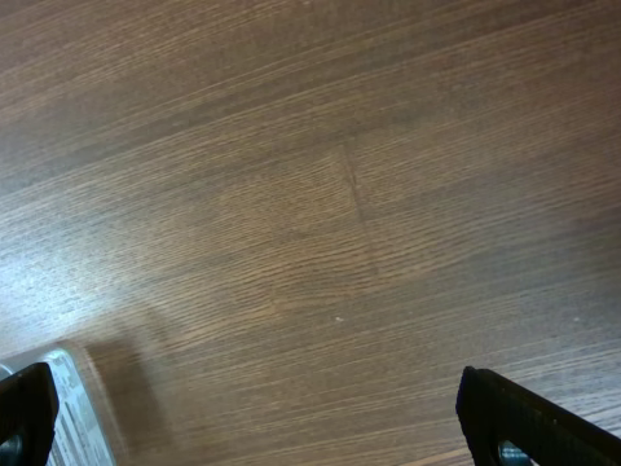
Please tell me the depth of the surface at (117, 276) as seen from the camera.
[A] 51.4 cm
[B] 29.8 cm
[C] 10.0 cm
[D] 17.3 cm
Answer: [B] 29.8 cm
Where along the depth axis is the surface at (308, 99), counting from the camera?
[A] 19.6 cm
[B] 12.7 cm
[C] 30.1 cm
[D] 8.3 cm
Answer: [C] 30.1 cm
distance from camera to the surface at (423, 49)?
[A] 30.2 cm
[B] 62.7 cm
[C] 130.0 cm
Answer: [A] 30.2 cm
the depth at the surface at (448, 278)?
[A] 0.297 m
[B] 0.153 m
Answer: [A] 0.297 m
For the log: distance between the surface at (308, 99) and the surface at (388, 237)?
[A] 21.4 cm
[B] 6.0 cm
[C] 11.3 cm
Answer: [C] 11.3 cm
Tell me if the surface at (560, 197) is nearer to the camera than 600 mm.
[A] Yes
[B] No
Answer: [A] Yes
